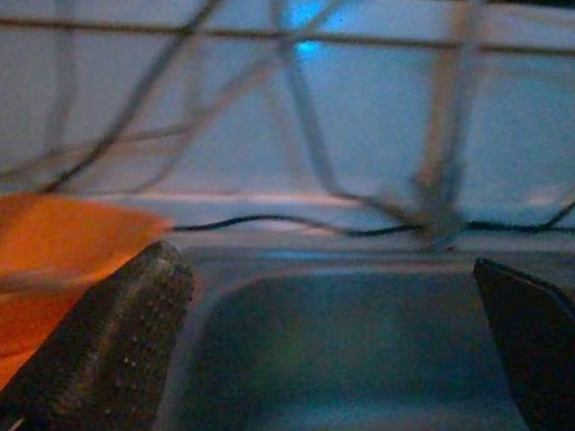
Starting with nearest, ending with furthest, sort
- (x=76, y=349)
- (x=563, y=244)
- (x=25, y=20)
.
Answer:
1. (x=76, y=349)
2. (x=25, y=20)
3. (x=563, y=244)

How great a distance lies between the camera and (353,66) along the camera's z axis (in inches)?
17.16

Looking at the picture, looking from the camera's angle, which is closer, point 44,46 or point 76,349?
point 76,349

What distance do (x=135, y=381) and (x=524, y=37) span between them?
1.582ft

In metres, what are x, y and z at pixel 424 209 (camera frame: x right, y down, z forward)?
(0.128, -0.005, 0.421)

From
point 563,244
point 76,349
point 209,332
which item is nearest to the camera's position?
point 76,349

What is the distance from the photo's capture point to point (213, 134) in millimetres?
452

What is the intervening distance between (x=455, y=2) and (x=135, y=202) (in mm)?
364

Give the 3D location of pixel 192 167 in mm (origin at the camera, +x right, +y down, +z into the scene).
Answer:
(-99, -49, 466)

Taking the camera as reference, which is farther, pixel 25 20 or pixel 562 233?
pixel 562 233

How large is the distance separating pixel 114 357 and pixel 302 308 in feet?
1.132

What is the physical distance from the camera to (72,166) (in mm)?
440

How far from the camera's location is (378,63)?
43.7cm

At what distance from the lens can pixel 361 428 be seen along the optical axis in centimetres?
42.2

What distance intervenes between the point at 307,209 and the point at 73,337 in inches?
16.55

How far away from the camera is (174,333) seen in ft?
0.303

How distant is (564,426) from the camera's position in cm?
7.2

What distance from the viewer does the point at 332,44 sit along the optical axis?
0.428 meters

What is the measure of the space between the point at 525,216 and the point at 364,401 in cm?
27.8

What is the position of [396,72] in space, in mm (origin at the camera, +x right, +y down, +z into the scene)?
(105, -139, 440)

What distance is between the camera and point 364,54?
1.423 ft

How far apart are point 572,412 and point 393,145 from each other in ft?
1.343

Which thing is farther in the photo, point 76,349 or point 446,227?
point 446,227
